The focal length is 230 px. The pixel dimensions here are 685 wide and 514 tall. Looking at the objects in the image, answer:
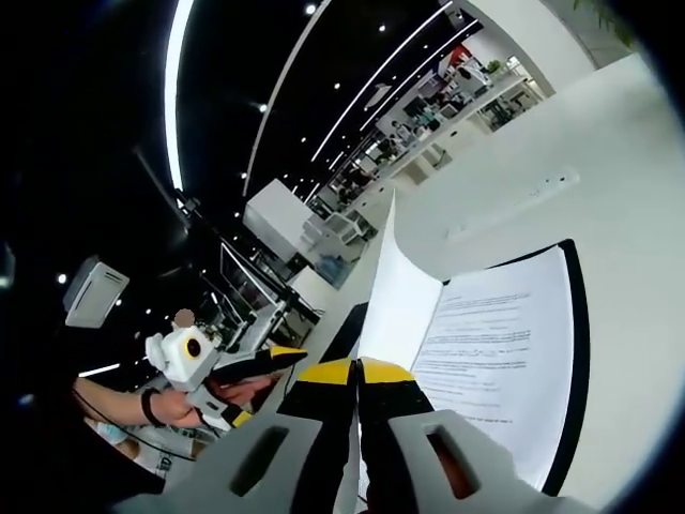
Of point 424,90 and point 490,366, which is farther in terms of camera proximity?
point 424,90

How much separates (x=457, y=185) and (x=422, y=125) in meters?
5.05

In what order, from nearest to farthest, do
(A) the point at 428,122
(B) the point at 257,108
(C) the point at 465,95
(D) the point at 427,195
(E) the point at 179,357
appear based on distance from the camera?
1. (E) the point at 179,357
2. (D) the point at 427,195
3. (B) the point at 257,108
4. (C) the point at 465,95
5. (A) the point at 428,122

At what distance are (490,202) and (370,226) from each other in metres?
3.10

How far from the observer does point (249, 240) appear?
195.17 inches

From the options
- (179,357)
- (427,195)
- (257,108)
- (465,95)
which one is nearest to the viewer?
(179,357)

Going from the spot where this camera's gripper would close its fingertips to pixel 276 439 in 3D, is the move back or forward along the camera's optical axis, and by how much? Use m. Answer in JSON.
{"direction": "back", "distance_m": 0.077}

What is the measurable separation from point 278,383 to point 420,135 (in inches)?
215.59

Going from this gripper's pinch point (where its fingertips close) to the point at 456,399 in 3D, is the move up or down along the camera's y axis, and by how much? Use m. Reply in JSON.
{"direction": "down", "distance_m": 0.067}

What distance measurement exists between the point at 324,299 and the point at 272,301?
1.47 m

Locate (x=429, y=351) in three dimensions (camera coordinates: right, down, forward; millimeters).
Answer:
(93, 107, 242)

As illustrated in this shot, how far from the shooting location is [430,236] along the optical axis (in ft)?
1.67

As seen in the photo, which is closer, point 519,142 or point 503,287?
point 503,287

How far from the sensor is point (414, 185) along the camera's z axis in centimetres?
275.0

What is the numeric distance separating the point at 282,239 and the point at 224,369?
4.45 m

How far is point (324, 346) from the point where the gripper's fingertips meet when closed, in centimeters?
43.2

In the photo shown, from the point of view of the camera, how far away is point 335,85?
11.010 feet

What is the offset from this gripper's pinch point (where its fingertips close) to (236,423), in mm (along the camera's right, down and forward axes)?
(-118, 97, 33)

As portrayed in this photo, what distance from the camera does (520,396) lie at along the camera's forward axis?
11.7 cm

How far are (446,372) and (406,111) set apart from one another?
5966 millimetres

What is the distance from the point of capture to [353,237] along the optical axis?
3.41 m

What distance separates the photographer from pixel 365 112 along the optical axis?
5065mm

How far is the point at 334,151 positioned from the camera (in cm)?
549.5

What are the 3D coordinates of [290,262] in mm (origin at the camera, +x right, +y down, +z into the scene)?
(-1326, 22, 4803)

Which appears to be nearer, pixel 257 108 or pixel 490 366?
pixel 490 366

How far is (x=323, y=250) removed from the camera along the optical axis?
4225 mm

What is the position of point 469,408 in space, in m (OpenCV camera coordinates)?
(0.103, 0.128, 0.147)
